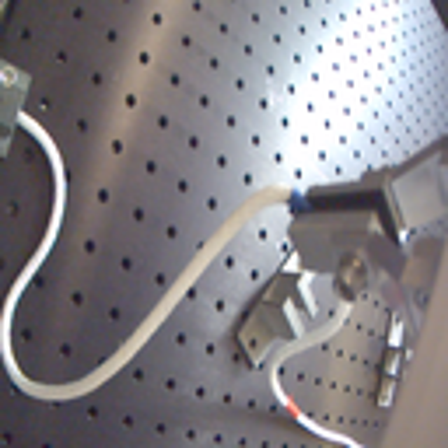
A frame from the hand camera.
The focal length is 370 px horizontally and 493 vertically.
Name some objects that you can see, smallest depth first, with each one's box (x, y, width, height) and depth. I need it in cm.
metal bracket: [0, 60, 32, 98]; 14.7 cm
metal bracket: [238, 252, 80, 116]; 27.5 cm

